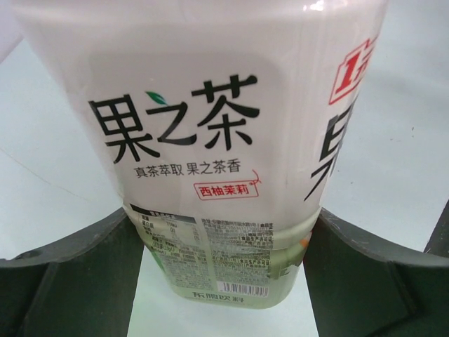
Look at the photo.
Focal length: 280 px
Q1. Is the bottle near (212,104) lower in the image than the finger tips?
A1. no

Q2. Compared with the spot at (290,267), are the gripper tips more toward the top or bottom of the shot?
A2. top

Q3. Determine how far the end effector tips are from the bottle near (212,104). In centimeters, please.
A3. 9.5

